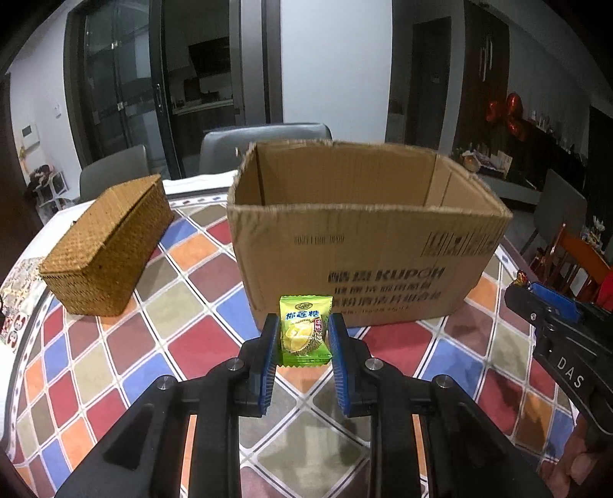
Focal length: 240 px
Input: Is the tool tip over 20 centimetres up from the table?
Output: nope
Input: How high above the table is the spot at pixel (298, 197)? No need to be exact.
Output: Its height is 8 centimetres.
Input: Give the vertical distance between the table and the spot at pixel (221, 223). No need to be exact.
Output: Its height is 0 centimetres.
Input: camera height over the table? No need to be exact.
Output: The camera is at 22 centimetres.
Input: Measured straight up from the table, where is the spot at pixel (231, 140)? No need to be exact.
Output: It's 8 centimetres up.
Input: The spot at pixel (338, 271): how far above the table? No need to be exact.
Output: It's 9 centimetres up.
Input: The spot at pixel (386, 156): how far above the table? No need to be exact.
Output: It's 14 centimetres up.
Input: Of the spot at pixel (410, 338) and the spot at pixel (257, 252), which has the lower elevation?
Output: It's the spot at pixel (410, 338).
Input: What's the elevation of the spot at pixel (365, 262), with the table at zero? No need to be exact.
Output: Its height is 10 centimetres.
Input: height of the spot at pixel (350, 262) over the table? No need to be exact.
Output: Its height is 10 centimetres.
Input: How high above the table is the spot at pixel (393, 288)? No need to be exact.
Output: Its height is 7 centimetres.
